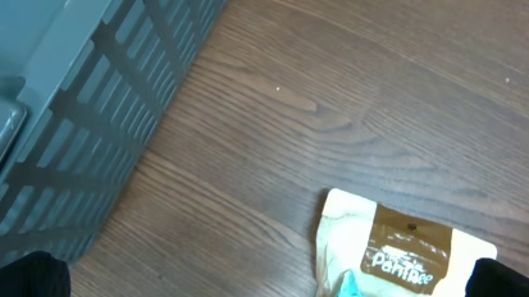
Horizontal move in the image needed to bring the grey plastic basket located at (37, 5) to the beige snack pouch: right.
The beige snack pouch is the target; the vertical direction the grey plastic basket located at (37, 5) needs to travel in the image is down.
